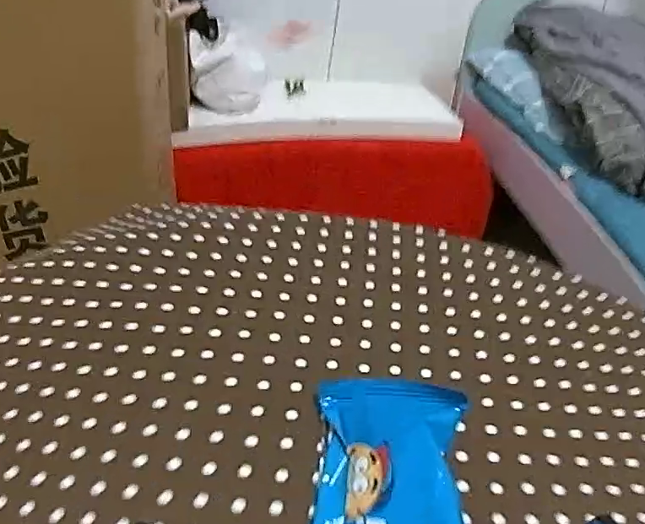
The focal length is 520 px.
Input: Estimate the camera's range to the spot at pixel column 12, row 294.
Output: 21.7 cm.
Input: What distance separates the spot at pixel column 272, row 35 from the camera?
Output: 131.4 cm.
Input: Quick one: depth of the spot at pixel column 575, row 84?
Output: 105.0 cm.
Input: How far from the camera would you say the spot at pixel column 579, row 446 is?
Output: 16.8 cm.
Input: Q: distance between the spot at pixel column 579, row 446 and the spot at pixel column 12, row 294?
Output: 25.6 cm.
